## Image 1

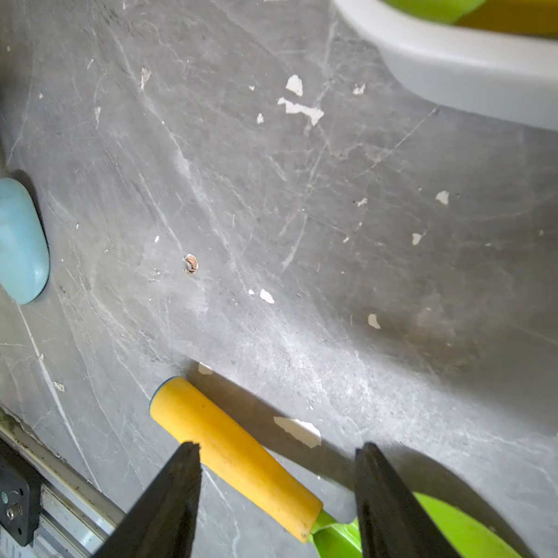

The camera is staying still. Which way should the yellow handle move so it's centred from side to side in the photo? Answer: Right
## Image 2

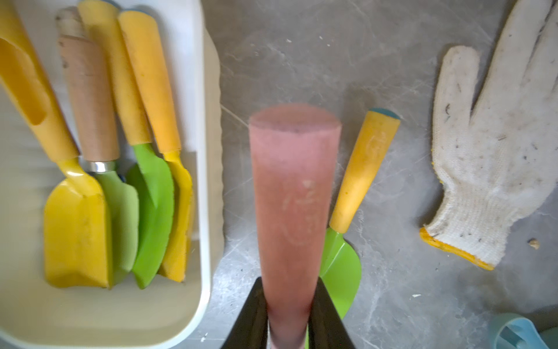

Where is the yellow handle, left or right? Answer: Right
